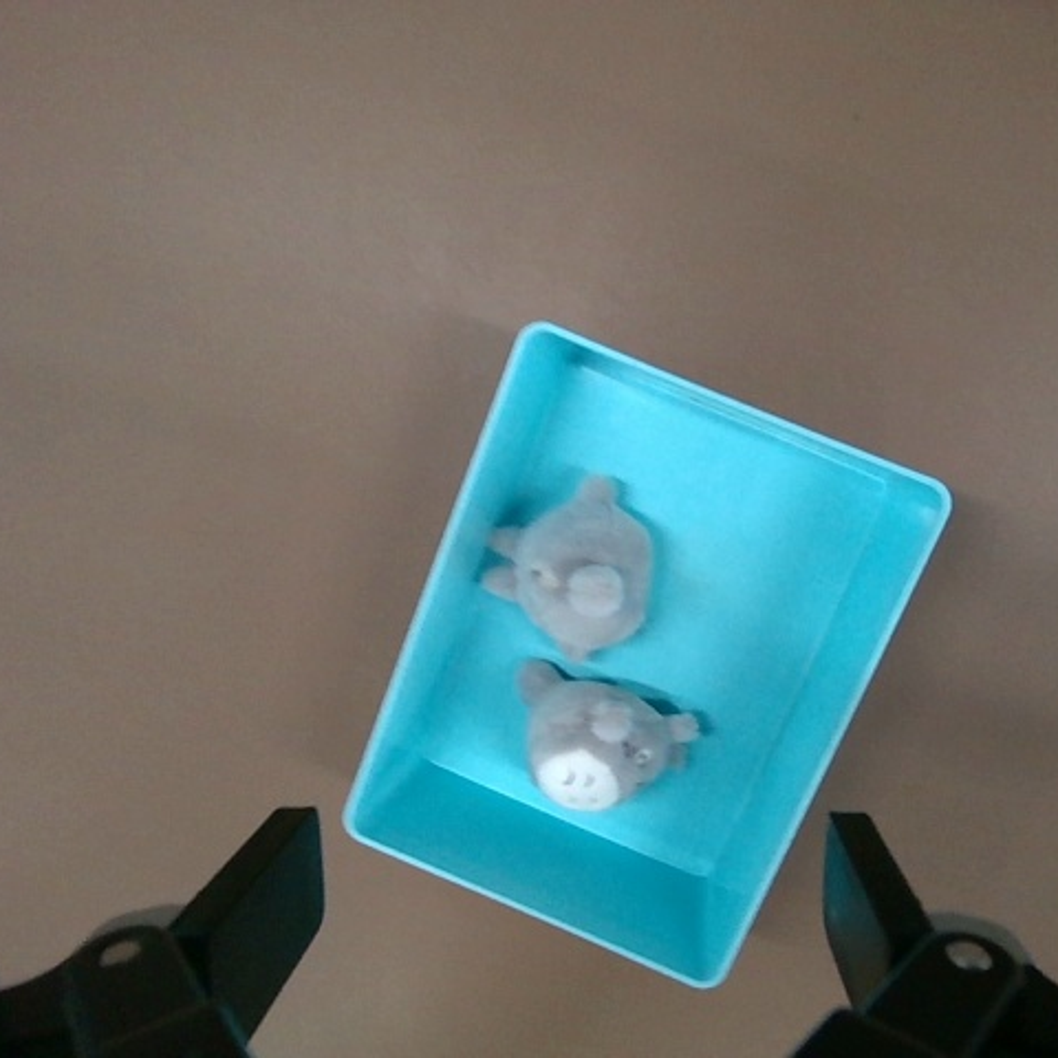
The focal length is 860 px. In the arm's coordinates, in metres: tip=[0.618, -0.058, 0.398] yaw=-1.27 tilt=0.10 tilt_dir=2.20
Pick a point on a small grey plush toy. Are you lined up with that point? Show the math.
Small grey plush toy: at (602, 743)
Going straight down, the gripper lands at: (669, 558)
Error right in the image ≈ -0.037 m
Error up in the image ≈ -0.097 m
Image right, in the arm's axes = (cos(yaw), sin(yaw)) = (cos(-1.27), sin(-1.27)) = (0.296, -0.955)
Image up, in the arm's axes = (-sin(yaw), cos(yaw)) = (0.955, 0.296)
Move = error right · image right + error up · image up = -0.037 · (0.296, -0.955) + (-0.097) · (0.955, 0.296) = (-0.104, 0.007) m
Goal = tip + move = (0.618, -0.058) + (-0.104, 0.007) = (0.514, -0.051) m
Distance to move = √((-0.104)² + 0.007²) = 0.104 m
Lined up (within 0.02 m)? 0.104 ≥ 0.02, so no
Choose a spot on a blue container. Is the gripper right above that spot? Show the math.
Blue container: at (792, 538)
Going straight down, the gripper lands at: (669, 558)
Error right in the image ≈ 0.079 m
Error up in the image ≈ 0.013 m
Image right, in the arm's axes = (cos(yaw), sin(yaw)) = (cos(-1.27), sin(-1.27)) = (0.296, -0.955)
Image up, in the arm's axes = (-sin(yaw), cos(yaw)) = (0.955, 0.296)
Move = error right · image right + error up · image up = 0.079 · (0.296, -0.955) + 0.013 · (0.955, 0.296) = (0.036, -0.072) m
Goal = tip + move = (0.618, -0.058) + (0.036, -0.072) = (0.654, -0.130) m
Distance to move = √(0.036² + (-0.072)²) = 0.080 m
Lined up (within 0.02 m)? 0.080 ≥ 0.02, so no
